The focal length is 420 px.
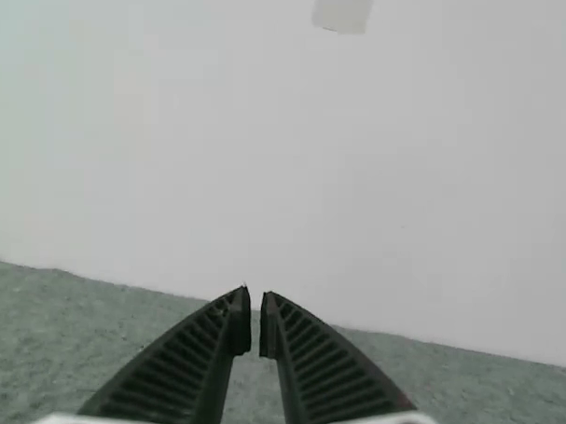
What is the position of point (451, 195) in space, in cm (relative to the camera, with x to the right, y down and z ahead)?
(17.6, -1.7, 43.7)

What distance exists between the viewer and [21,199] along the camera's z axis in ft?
1.68

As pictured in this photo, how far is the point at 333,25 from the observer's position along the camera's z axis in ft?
1.36

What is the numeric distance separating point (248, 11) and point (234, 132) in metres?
0.12

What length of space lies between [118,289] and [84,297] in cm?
3.8

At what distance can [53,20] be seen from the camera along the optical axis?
456mm

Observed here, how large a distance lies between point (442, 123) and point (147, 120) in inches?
12.29

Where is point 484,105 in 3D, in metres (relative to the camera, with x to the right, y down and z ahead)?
(0.196, -0.104, 0.410)

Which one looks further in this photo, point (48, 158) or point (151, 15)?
point (48, 158)

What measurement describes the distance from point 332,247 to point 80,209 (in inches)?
11.83

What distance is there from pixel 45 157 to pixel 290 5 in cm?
32.5

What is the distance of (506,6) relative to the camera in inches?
15.26

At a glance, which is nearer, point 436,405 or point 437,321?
point 436,405

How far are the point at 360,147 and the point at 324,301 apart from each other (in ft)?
0.60

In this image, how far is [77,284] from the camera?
0.51m

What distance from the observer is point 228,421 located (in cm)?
33.4

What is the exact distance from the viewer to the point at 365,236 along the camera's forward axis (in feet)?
1.51

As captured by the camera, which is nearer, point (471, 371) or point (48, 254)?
point (471, 371)

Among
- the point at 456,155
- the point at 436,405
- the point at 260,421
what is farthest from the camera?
the point at 456,155

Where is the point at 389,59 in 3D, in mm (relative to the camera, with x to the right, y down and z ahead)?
(104, -150, 414)

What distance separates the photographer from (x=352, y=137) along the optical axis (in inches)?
17.20

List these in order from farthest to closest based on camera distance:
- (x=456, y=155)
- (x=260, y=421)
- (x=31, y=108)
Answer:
(x=31, y=108)
(x=456, y=155)
(x=260, y=421)

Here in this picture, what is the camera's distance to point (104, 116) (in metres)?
0.47
